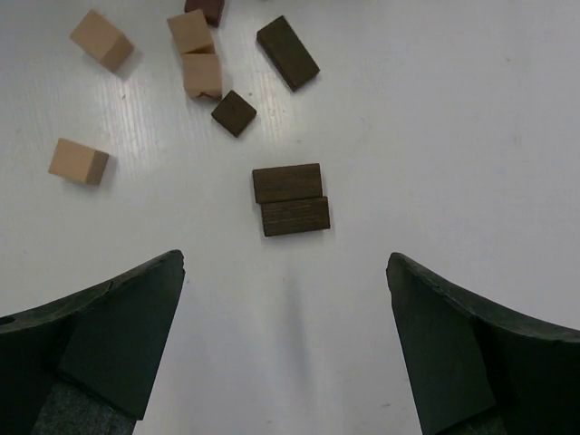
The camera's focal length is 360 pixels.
The dark brown wood block at (288, 54) — how long is it? Roughly is fine. Tell me briefly.
Probably 0.06 m.
What's the end-to-end length of the darker block at (286, 183)? Roughly is fine. Answer in a sentence.
It's about 0.06 m long.
Does the dark brown wood block at (288, 54) surpass 0.059 m in width? Reply YES or NO.
NO
Checking: how far is the darker block at (286, 183) from the dark brown wood block at (288, 54)? Roughly is fine. Answer in a sentence.
I'd say 0.12 m.
0.01 m of clearance, enough for the darker block at (286, 183)? Reply YES or NO.
NO
From the camera, how far is the darker block at (286, 183)? Roughly is fine. Answer in a sentence.
That's 0.31 m.
